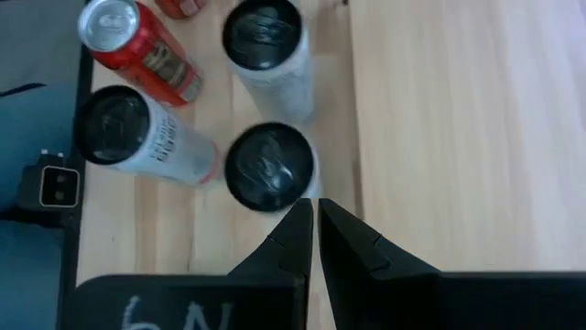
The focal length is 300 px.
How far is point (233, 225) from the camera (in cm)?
32.5
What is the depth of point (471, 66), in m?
0.281
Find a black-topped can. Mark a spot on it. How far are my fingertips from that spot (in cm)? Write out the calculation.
Where the fingertips would meet: pixel (319, 213), depth ≈ 10.9 cm
Black-topped can: pixel (268, 167), depth ≈ 17.4 cm
Forward = object depth - fingertip depth = 17.4 - 10.9 = 6.5 cm
Right of the fingertips ≈ -2.4 cm
Down from the fingertips ≈ -1.6 cm
Straight-line distance = √(forward² + right² + down²) = √(6.5² + (-2.4)² + (-1.6)²) = 7.1 cm
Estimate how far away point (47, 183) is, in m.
0.309
